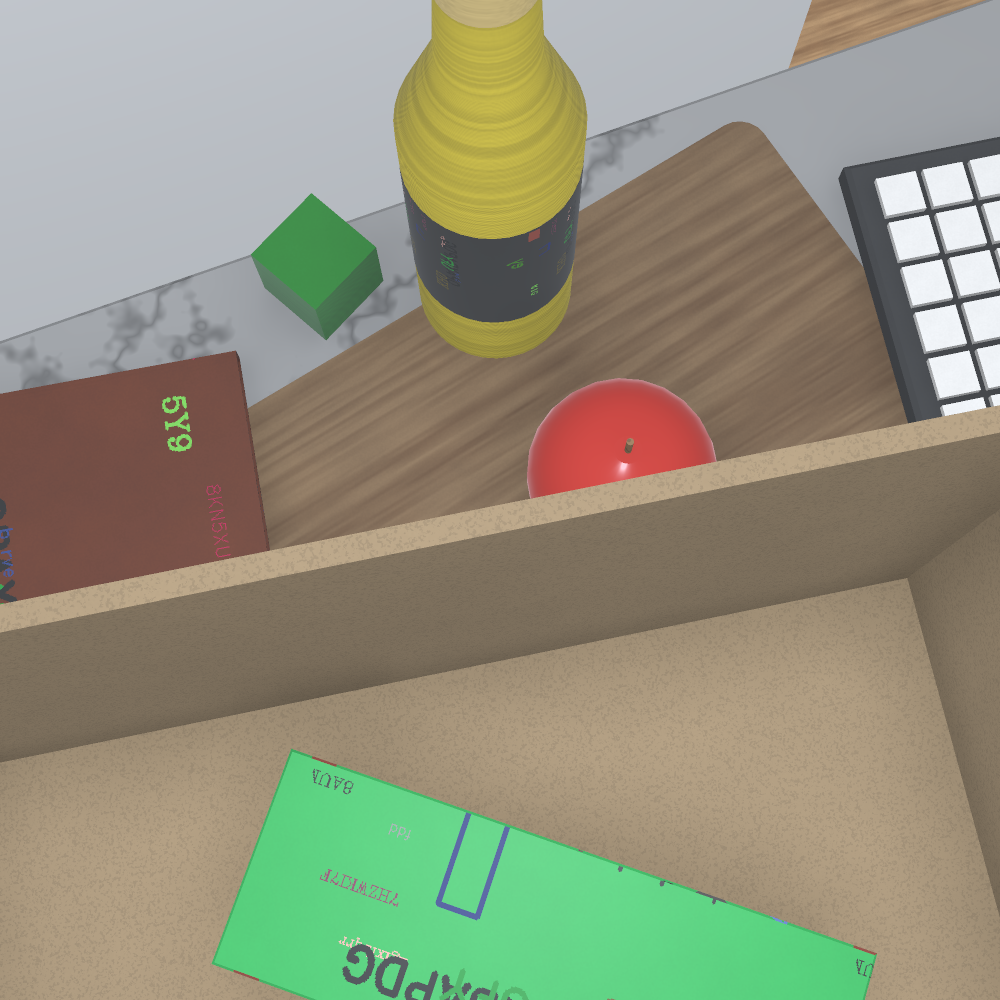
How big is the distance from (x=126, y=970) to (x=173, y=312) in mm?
249

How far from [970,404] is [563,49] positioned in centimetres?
61.4

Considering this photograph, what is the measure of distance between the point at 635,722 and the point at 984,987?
152mm

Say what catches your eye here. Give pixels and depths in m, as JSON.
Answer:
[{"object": "cube", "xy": [318, 266], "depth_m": 0.567}]

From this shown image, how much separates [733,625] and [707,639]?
0.037 ft

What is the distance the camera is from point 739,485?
35.3 centimetres

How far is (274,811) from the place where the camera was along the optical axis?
47.6cm

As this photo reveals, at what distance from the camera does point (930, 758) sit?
0.551 metres

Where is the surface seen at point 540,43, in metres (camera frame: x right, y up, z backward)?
(0.011, 0.125, -0.414)

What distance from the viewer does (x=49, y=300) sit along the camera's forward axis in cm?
117.2

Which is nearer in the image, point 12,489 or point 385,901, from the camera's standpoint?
point 385,901

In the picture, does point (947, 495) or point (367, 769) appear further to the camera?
point (367, 769)

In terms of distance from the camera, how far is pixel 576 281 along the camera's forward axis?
0.600 m

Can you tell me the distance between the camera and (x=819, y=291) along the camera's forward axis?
598 mm

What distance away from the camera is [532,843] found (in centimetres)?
47.3

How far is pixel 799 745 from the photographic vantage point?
552mm

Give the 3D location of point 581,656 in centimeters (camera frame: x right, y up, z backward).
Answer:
(3.0, -5.8, -56.1)

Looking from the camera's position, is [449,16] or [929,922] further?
[929,922]
